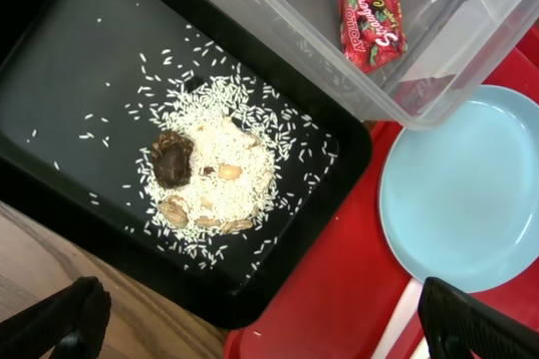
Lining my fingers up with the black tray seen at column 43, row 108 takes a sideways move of 6.5 in left.
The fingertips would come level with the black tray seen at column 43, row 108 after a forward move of 6.6 in.
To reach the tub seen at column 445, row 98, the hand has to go right.
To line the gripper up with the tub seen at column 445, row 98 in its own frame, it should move 4.1 in right and 1.3 in up.
